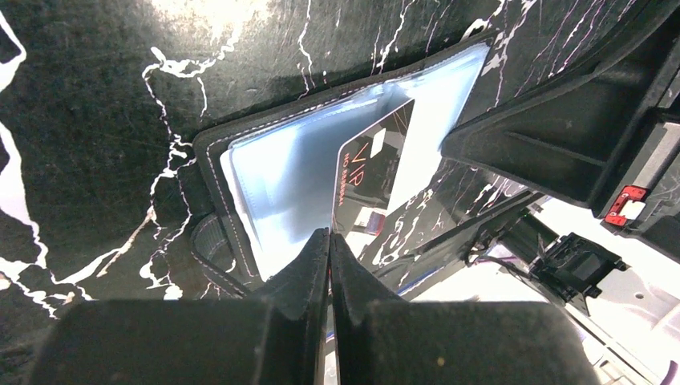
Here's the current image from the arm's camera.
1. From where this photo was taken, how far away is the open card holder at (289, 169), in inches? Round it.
6 in
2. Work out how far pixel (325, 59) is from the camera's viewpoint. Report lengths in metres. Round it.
0.13 m
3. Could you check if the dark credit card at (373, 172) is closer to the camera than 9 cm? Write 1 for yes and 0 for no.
0
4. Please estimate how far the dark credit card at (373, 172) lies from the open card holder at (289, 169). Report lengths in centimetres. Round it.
6 cm
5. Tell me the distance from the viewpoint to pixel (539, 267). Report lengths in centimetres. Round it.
45 cm
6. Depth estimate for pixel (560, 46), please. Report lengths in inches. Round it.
10 in
